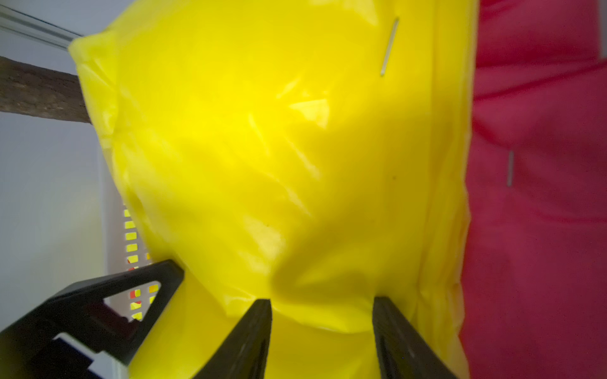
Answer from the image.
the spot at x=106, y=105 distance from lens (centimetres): 12
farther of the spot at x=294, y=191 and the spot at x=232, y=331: spot at x=294, y=191
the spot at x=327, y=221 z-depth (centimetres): 10
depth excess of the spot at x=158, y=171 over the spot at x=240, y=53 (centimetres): 3
